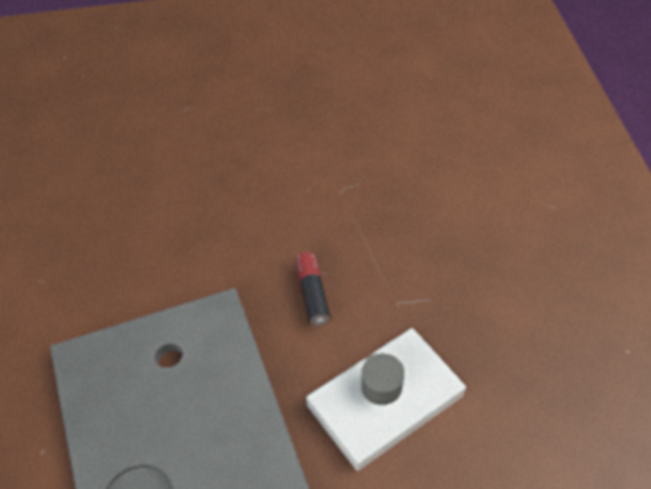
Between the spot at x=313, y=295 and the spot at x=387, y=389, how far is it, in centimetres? 9
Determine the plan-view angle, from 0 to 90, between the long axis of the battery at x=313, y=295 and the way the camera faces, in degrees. 9
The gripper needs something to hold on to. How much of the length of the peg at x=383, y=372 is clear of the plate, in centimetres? 2
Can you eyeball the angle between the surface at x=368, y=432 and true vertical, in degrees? 90
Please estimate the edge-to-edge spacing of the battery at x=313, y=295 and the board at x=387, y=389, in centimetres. 4
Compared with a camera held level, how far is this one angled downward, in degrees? 52
